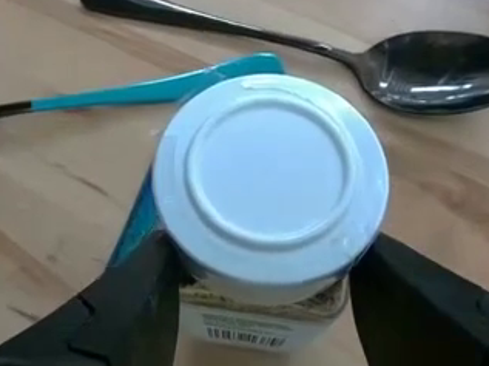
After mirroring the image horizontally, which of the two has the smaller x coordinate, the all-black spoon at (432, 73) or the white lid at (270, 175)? The all-black spoon.
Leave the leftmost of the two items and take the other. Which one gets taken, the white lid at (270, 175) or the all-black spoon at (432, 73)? The all-black spoon.
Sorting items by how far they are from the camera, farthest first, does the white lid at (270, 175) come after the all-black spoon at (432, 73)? Yes.
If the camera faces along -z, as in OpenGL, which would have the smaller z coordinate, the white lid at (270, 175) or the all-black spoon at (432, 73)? The all-black spoon.
